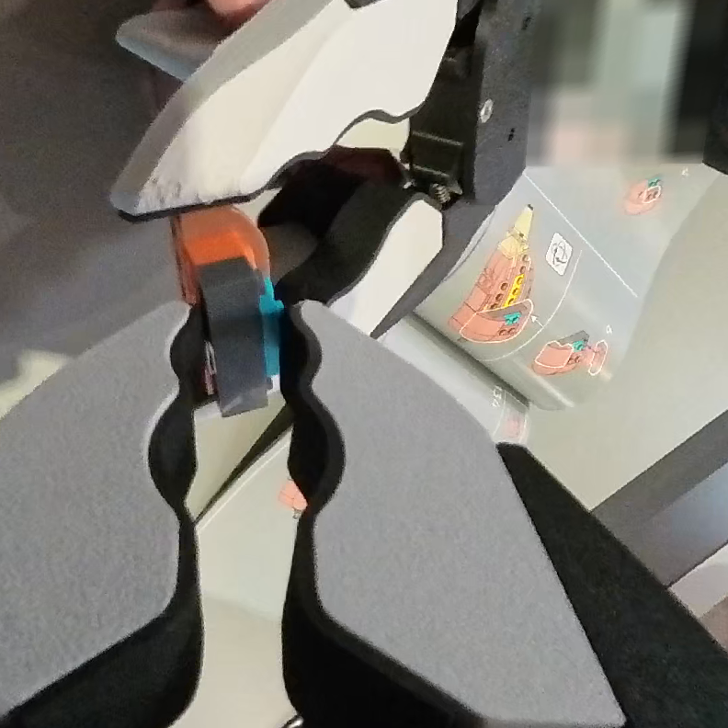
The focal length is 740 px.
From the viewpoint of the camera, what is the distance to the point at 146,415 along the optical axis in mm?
95

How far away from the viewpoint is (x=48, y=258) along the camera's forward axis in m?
0.27

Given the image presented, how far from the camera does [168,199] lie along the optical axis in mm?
122

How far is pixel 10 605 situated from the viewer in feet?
0.22

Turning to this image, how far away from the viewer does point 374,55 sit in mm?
149
